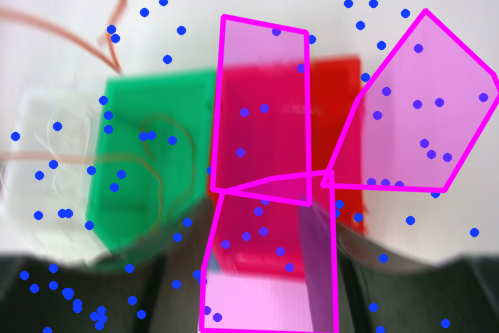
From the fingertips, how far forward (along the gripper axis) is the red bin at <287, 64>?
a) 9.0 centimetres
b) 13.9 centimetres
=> b) 13.9 centimetres
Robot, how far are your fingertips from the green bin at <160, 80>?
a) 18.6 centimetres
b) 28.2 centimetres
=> a) 18.6 centimetres
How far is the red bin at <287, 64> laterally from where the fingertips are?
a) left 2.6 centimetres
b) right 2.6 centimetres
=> b) right 2.6 centimetres
